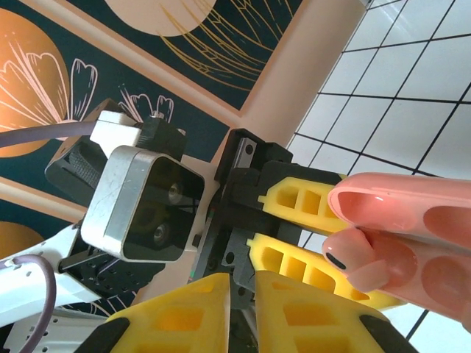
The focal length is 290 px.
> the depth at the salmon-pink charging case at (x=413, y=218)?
8.4 cm
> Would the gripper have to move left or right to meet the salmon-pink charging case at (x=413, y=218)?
right
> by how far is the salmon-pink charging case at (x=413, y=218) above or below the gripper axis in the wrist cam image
2.5 cm up
